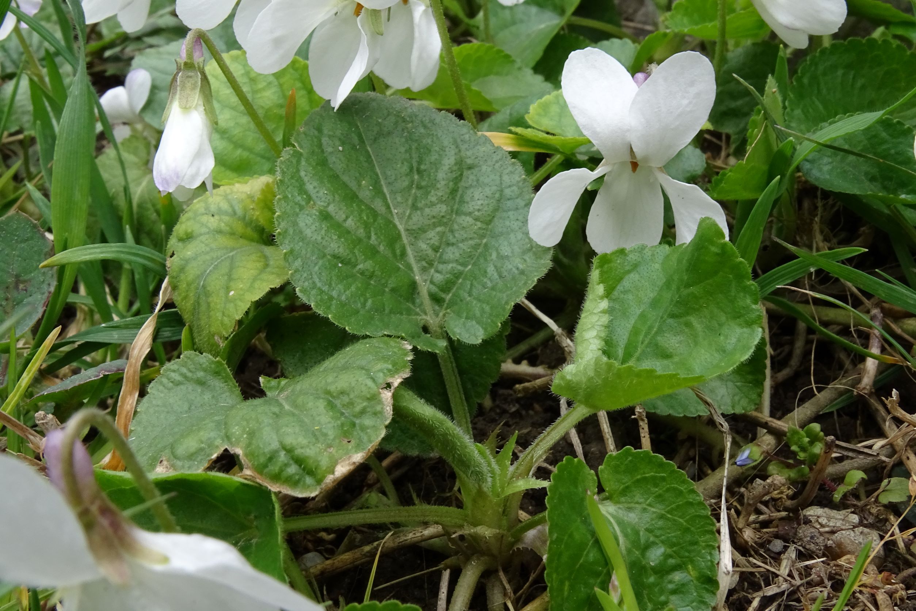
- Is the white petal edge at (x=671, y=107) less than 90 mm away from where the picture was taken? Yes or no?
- No
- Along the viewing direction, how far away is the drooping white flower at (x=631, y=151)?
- 119 mm
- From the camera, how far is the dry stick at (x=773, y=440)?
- 126 mm
